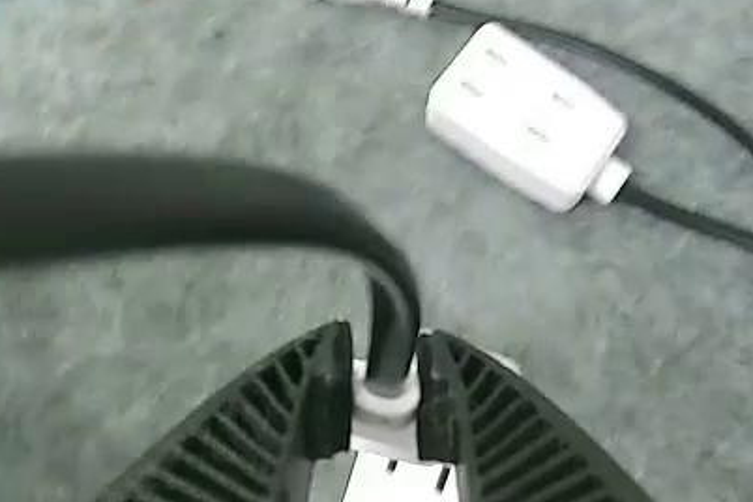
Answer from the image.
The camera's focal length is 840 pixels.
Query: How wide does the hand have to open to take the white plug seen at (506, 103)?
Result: ~3.4cm
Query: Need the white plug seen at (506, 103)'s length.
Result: ~5.7cm
